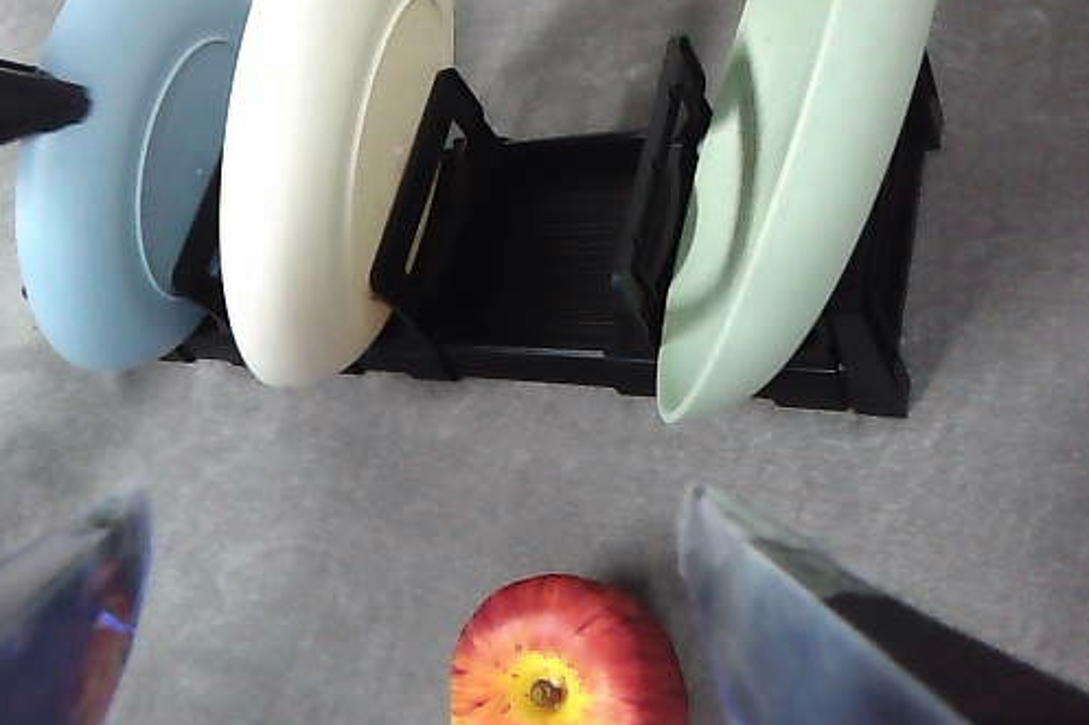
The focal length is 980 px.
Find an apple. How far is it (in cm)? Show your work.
Pixel: (570, 710)
Edges: (452, 698), (686, 698)
Apparent span = 686 - 452 = 234 px
Actual span ~ 6.9 cm
Depth = focal length * actual span / apparent span = 980 * 6.9 / 234 = 28.9 cm
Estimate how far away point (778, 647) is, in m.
0.105
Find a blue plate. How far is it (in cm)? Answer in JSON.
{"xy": [147, 29], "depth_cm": 40.6}
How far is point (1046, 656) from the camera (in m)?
0.278
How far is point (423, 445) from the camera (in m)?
0.424
